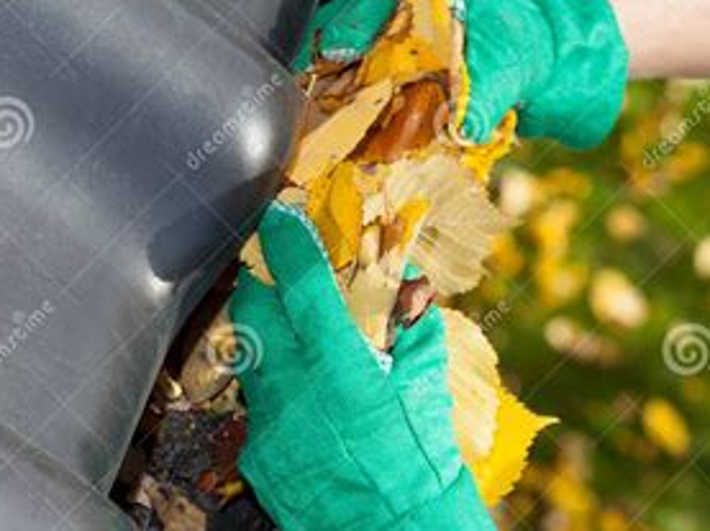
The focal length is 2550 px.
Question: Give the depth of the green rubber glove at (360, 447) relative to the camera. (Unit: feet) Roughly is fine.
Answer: 4

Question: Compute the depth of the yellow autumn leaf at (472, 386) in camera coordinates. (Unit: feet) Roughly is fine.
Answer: 4

